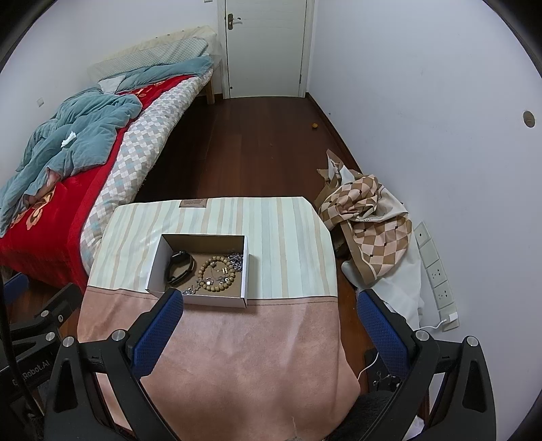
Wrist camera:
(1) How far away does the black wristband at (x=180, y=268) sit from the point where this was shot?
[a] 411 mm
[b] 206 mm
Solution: [a] 411 mm
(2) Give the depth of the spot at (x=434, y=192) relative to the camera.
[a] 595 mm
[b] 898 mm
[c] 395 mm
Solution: [a] 595 mm
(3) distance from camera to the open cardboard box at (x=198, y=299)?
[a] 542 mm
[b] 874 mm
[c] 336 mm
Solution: [c] 336 mm
